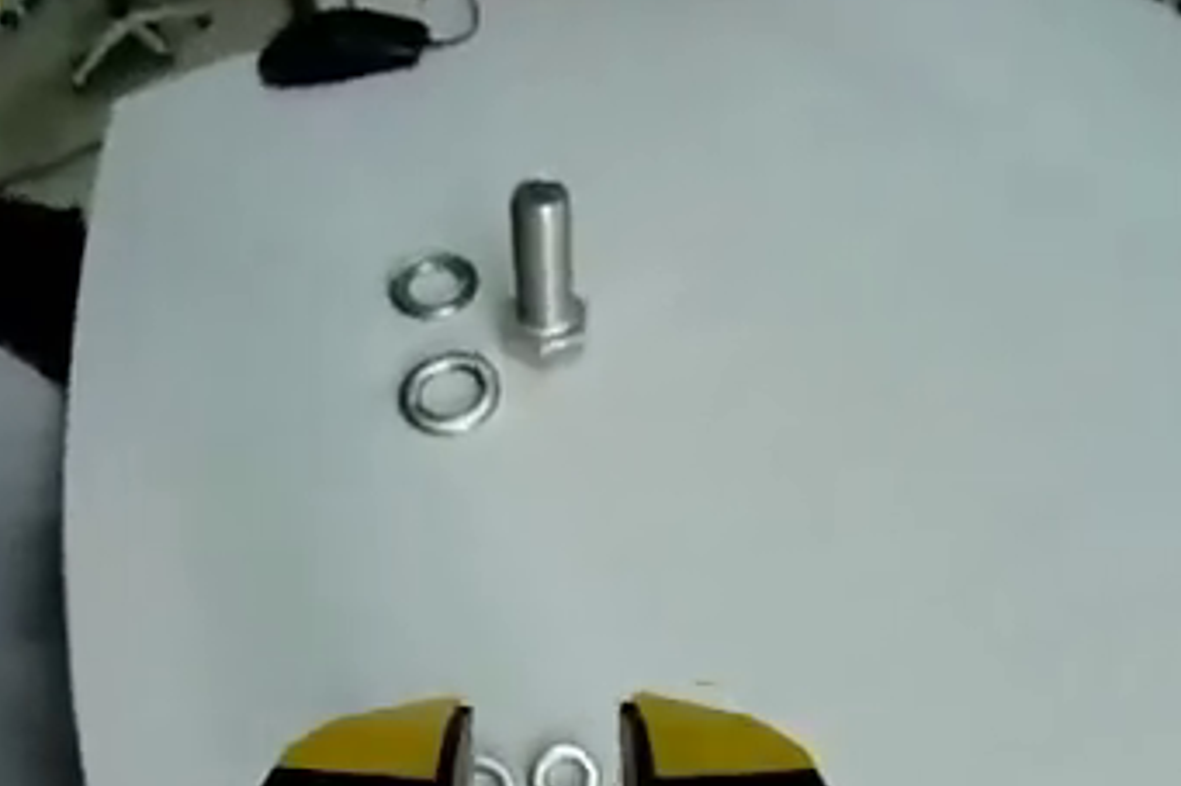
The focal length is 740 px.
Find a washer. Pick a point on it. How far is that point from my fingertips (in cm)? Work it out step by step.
Where the fingertips would meet: pixel (583, 675), depth ≈ 12.8 cm
Washer: pixel (455, 365), depth ≈ 26.3 cm
Forward = object depth - fingertip depth = 26.3 - 12.8 = 13.5 cm
Right of the fingertips ≈ -3.5 cm
Down from the fingertips ≈ -5.9 cm
Total distance = sqrt(forward^2 + right^2 + down^2) = sqrt(13.5^2 + (-3.5)^2 + (-5.9)^2) = 15.1 cm
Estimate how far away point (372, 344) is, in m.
0.276
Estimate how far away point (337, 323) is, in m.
0.284
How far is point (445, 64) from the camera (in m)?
0.425
